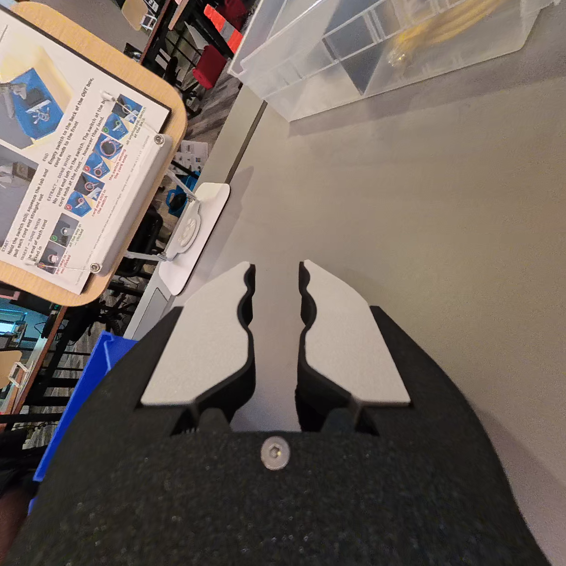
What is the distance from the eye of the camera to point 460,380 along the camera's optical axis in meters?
0.141

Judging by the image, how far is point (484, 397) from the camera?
13.2 cm

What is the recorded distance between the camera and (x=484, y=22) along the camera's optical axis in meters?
0.168

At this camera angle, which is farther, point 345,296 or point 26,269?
point 26,269

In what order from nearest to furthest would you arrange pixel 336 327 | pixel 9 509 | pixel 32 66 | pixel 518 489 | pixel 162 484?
pixel 162 484 < pixel 336 327 < pixel 518 489 < pixel 32 66 < pixel 9 509

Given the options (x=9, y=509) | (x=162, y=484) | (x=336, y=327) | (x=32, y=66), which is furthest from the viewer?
(x=9, y=509)

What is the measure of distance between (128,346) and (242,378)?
31.0cm

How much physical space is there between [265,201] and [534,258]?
0.932 feet

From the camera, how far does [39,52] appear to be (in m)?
0.300

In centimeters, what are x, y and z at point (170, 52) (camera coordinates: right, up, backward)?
(-193.2, 395.2, -417.3)

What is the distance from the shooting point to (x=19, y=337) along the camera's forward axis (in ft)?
15.219

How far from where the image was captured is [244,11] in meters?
3.433

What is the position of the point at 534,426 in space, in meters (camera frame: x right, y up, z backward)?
(0.118, -0.068, -0.118)

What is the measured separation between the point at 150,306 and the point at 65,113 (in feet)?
1.119

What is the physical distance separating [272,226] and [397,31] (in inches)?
7.97

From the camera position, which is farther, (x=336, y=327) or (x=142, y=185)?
(x=142, y=185)

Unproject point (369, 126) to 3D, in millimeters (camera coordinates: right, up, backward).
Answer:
(89, 161, -253)

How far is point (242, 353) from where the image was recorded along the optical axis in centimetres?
7.4

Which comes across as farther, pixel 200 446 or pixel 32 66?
pixel 32 66

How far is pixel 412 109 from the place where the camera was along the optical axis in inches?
8.80

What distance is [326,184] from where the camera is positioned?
27.0cm

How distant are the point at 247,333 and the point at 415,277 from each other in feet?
0.469

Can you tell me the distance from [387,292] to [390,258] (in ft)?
0.092
